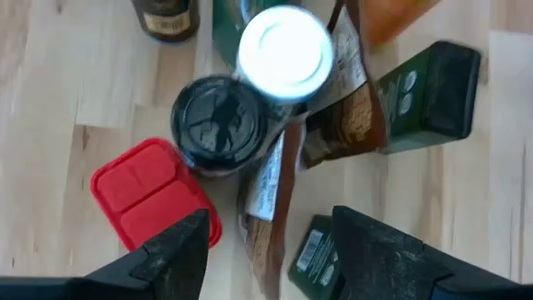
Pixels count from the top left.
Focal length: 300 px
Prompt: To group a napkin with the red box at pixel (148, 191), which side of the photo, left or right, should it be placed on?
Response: Left.

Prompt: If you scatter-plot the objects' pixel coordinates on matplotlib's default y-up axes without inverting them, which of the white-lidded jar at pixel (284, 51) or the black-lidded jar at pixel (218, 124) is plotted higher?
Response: The black-lidded jar.

